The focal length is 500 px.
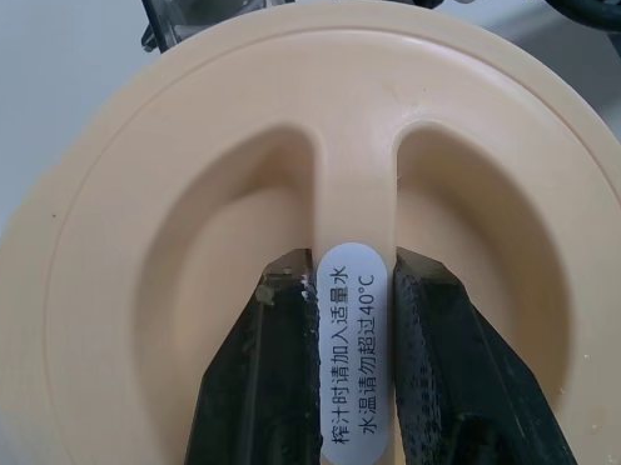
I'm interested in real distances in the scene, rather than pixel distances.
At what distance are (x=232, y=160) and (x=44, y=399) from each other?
57mm

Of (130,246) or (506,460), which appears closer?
(506,460)

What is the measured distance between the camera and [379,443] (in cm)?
8.7

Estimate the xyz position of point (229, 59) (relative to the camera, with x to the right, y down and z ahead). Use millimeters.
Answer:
(-17, -36, 101)

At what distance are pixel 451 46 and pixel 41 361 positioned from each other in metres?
0.104

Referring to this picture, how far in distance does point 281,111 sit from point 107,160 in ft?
0.117

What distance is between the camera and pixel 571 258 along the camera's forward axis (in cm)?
9.7

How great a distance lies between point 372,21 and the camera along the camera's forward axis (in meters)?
0.104

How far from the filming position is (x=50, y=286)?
9.1 cm

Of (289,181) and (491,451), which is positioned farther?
(289,181)

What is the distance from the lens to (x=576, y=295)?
0.316ft

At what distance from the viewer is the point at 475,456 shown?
62mm

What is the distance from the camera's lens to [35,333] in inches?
3.55

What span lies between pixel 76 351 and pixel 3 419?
0.059 feet

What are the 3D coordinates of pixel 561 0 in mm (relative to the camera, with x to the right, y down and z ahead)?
(75, -70, 146)

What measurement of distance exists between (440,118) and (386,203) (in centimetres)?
2.2

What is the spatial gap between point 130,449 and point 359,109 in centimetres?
7.8

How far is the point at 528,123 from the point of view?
10.3 cm

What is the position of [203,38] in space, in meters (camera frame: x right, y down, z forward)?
(-0.023, -0.041, 0.102)

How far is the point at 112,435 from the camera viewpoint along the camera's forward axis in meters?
0.089
